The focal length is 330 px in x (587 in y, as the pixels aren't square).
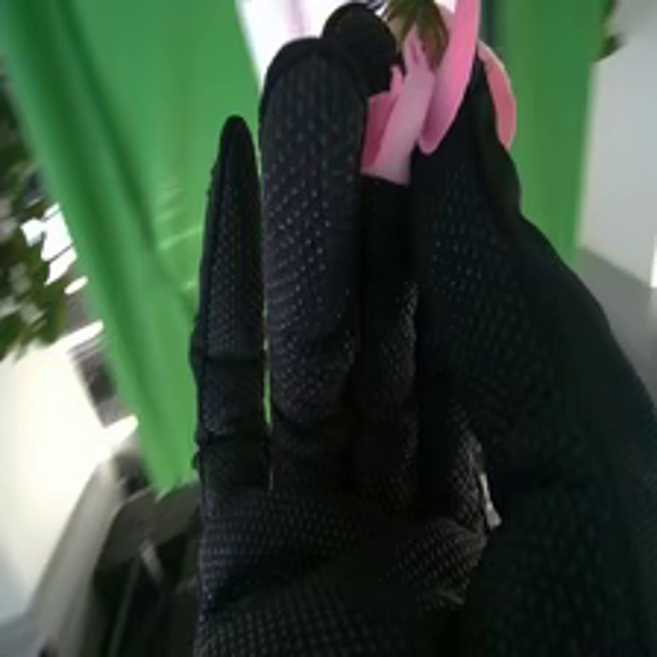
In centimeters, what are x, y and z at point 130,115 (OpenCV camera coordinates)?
(-64.6, -38.0, 105.5)

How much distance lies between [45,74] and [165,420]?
28.34 inches

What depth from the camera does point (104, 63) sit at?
1012mm

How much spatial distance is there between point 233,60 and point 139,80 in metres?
0.292

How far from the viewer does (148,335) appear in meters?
1.200

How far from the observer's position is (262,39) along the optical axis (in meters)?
0.642

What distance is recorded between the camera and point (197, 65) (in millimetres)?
1041

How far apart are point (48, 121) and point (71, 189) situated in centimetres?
11.7

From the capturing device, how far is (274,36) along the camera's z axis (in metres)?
0.641

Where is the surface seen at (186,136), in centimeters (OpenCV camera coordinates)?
(-48.0, -35.3, 108.9)

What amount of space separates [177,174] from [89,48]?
0.310m

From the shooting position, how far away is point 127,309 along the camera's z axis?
1166 mm

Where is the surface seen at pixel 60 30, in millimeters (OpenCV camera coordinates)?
(-810, -496, 980)

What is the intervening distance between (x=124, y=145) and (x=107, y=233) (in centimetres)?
17.8

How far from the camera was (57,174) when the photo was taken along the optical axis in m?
1.010

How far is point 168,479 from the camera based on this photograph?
51.64 inches

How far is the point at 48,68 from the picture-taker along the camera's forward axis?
0.974m

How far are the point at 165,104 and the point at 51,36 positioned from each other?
31.8cm
